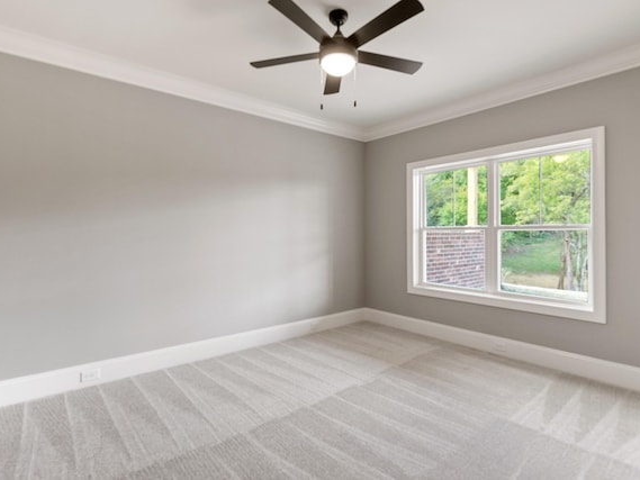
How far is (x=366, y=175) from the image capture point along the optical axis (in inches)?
205

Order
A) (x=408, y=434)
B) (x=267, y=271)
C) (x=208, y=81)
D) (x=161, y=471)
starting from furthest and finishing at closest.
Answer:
(x=267, y=271), (x=208, y=81), (x=408, y=434), (x=161, y=471)

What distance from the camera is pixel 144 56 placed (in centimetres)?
292

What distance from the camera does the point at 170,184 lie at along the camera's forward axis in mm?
3347

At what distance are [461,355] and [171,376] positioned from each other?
2950mm

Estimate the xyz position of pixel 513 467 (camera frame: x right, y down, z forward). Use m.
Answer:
(1.10, 1.30, 1.98)

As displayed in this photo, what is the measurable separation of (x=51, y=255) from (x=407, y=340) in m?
3.76

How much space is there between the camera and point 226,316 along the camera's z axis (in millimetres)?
3733

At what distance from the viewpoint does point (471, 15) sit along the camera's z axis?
2.43 metres

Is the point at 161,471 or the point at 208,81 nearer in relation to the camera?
the point at 161,471

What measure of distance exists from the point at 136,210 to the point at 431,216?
11.6ft

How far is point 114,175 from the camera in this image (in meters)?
3.03

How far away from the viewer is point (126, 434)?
221 cm

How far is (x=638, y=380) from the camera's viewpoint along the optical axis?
290 cm

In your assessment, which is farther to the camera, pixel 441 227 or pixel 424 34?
pixel 441 227

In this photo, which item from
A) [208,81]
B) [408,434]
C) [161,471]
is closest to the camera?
[161,471]

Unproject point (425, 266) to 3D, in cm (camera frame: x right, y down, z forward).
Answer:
(142, 36, 462)

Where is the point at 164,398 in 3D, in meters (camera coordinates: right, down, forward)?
(-1.25, 1.27, 2.69)

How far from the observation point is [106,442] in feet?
6.95

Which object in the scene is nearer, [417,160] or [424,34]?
[424,34]

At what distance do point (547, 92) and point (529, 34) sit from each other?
987 mm

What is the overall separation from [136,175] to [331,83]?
1972 mm

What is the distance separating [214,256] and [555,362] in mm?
3570
